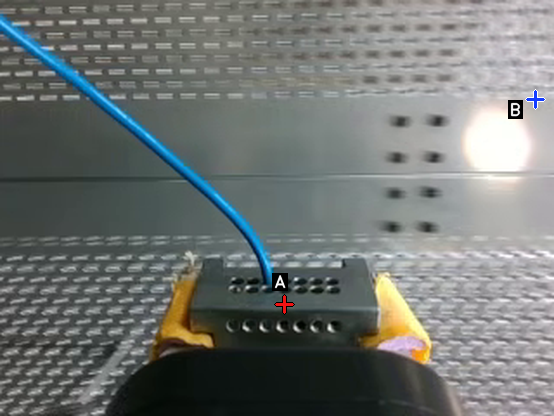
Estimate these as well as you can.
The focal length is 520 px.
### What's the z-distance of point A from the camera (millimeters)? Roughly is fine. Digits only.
109

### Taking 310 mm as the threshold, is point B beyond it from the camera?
yes

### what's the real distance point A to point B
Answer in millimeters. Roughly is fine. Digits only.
402

